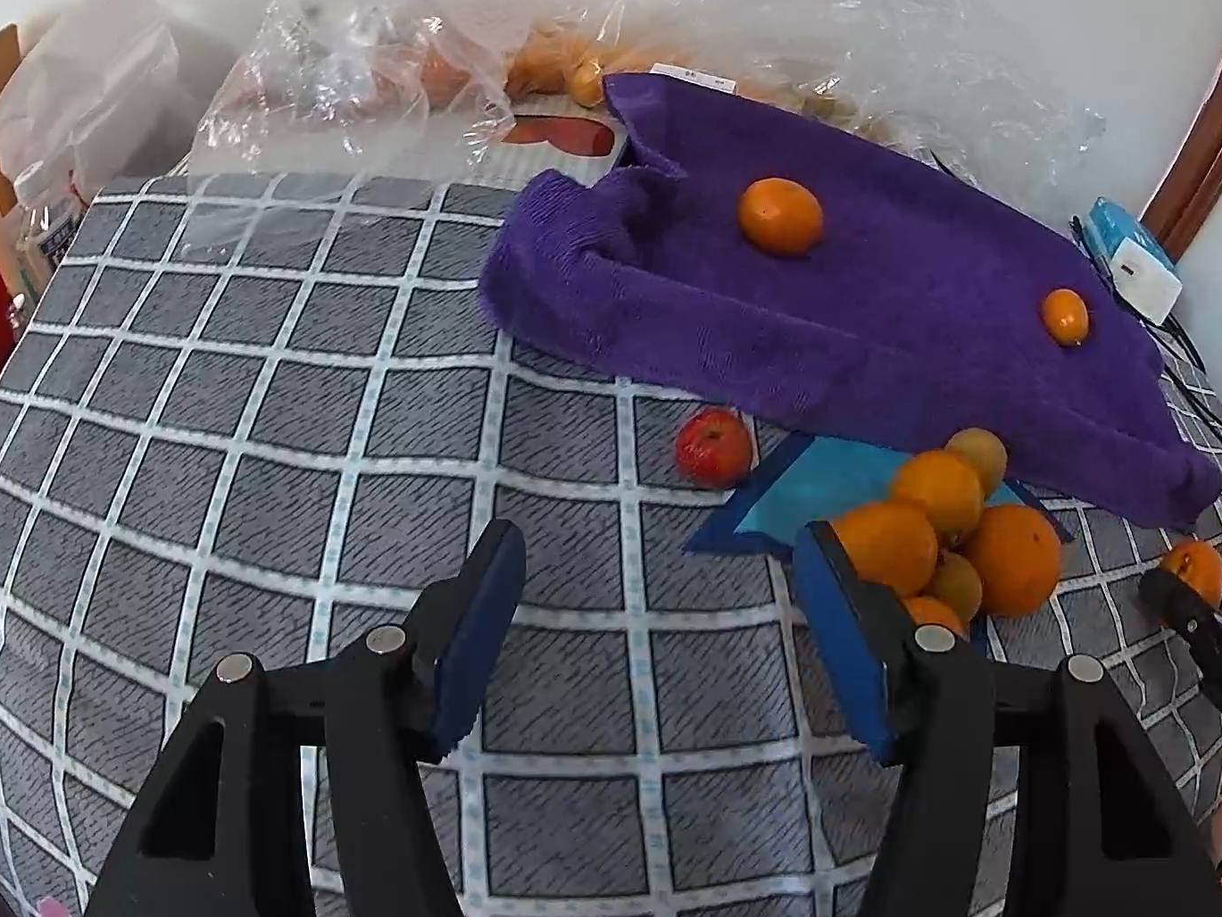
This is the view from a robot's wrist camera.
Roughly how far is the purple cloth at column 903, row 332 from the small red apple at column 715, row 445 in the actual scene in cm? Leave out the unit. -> 13
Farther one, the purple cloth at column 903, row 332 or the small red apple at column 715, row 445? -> purple cloth
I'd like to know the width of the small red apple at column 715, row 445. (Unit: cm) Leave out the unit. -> 2
